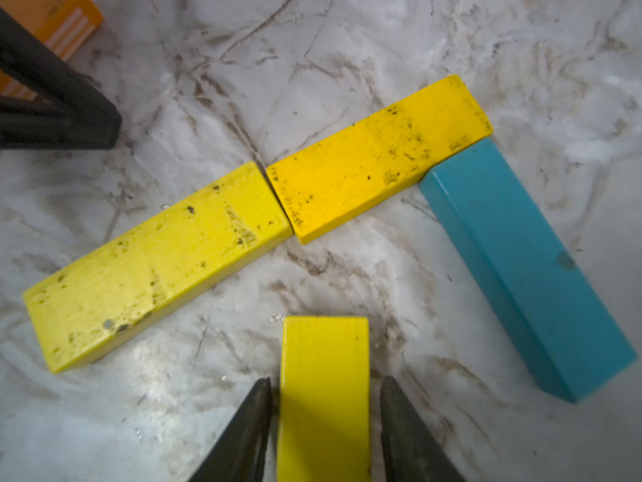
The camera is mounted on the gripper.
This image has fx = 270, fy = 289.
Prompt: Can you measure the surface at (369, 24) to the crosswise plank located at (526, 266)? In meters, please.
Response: Looks like 0.127 meters.

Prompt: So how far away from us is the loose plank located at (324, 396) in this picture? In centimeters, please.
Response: It's 8.7 centimeters away.

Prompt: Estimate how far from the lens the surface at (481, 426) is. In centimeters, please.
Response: I'd estimate 9.9 centimeters.

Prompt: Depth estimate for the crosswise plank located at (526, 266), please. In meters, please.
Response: I'd say 0.096 meters.

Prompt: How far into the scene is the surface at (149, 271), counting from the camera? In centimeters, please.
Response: Its depth is about 9.5 centimeters.

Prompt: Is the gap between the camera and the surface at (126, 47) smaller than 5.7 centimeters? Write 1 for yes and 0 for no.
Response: 0

